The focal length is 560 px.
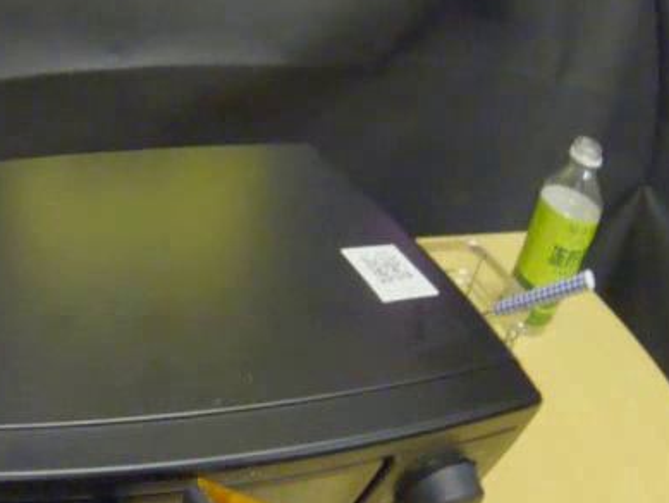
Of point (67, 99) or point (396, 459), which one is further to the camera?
point (67, 99)

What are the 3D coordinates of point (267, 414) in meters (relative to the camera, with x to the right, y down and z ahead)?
(-0.018, 0.056, 0.162)

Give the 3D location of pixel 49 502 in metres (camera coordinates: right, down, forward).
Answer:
(-0.073, 0.082, 0.126)

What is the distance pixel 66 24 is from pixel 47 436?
1.772 feet

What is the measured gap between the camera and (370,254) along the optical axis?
0.857 feet

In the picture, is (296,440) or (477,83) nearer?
(296,440)

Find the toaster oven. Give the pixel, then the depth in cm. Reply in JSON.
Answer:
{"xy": [67, 317], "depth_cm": 17.8}

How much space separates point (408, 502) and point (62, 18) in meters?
0.585

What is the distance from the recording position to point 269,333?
0.196 metres

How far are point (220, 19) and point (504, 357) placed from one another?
1.746ft

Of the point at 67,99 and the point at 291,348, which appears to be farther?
the point at 67,99

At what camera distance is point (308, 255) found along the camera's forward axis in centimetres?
24.8

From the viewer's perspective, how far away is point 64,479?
0.123 metres

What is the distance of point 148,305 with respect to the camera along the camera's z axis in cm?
19.5

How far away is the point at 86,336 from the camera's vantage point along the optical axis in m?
0.172

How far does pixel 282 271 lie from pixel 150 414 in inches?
3.90

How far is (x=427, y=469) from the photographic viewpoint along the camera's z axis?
18.9 cm

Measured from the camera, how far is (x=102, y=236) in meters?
0.230
